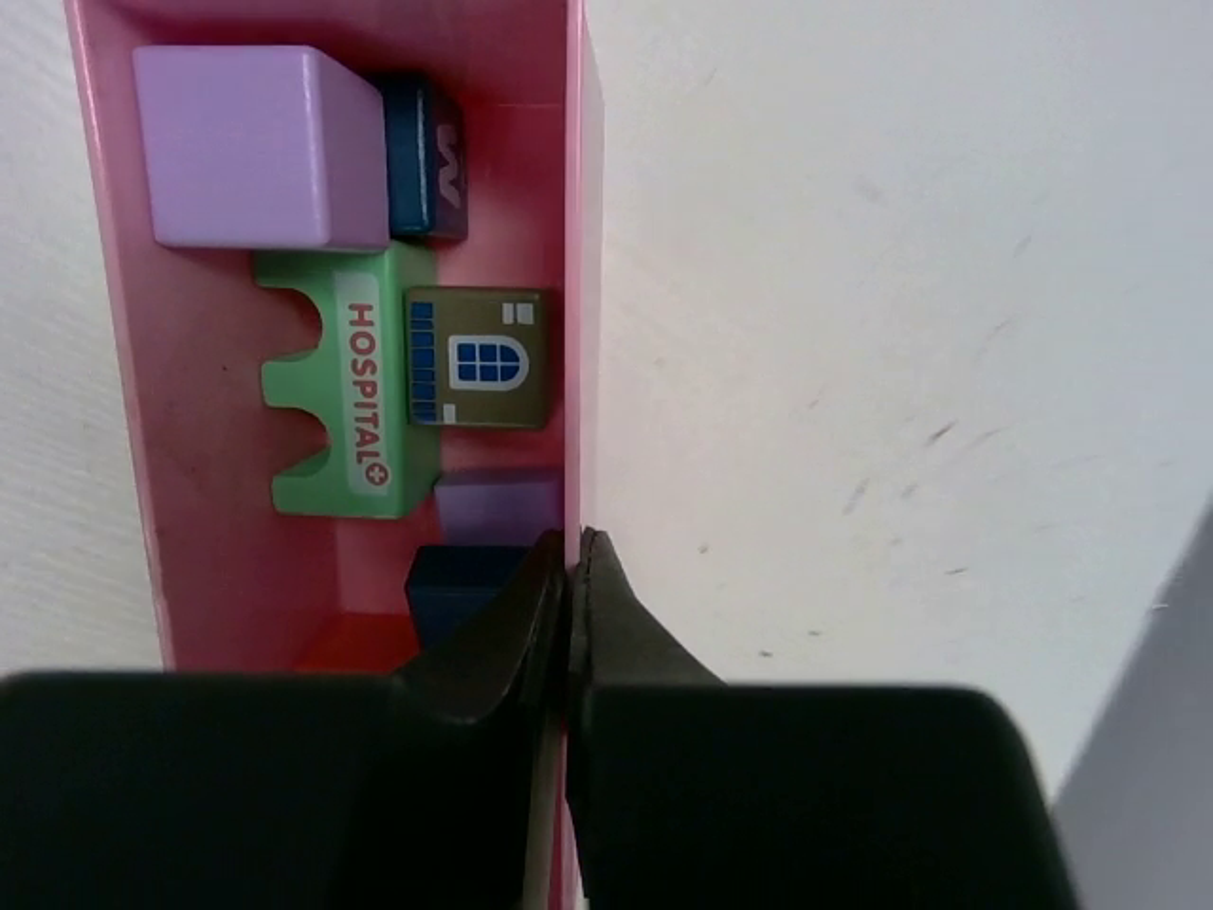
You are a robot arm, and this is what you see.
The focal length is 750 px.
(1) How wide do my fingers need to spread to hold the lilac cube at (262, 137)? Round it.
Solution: 4 cm
